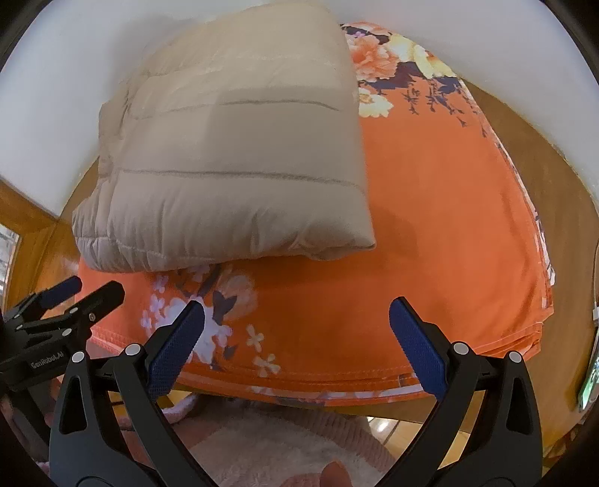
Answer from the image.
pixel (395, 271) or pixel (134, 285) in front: pixel (395, 271)
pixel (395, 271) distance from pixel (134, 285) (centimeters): 24.4
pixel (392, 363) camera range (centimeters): 13.2
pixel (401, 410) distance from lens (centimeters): 11.9
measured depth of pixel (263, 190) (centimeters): 10.0
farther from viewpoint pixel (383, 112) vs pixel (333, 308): pixel (383, 112)
